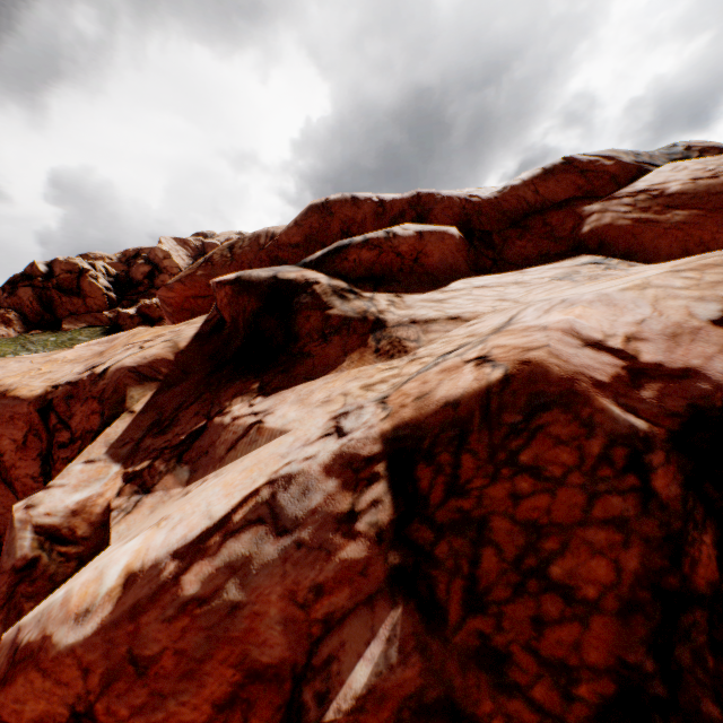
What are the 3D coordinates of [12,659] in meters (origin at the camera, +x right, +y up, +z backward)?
(-5.02, -4.29, -5.21)

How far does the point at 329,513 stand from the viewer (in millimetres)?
5355

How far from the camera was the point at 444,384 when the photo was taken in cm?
627

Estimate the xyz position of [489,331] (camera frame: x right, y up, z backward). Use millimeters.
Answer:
(2750, 642, -7754)

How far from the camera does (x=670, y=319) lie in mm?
5609

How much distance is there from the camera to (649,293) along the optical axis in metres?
6.26

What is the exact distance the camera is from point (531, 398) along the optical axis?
4.99m

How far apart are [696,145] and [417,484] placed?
80.0ft

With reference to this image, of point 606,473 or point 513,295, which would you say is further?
point 513,295

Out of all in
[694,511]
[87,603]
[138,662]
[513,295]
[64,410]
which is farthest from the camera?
[64,410]

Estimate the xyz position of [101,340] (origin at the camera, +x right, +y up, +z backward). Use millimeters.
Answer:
(-14001, 1124, -19438)

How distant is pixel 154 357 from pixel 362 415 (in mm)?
10933

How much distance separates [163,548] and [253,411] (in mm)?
4835

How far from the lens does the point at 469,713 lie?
12.9 feet

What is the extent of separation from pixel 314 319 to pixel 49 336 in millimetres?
61057

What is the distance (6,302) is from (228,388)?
67556 mm

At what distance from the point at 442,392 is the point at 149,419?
10.7 metres

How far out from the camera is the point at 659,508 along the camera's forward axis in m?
3.83

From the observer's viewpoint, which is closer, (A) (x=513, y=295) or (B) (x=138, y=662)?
(B) (x=138, y=662)

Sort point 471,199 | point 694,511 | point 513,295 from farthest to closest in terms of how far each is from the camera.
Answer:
point 471,199
point 513,295
point 694,511

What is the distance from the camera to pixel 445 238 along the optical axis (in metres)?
15.5

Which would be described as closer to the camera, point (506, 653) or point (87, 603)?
point (506, 653)

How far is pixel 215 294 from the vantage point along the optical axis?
50.1 feet
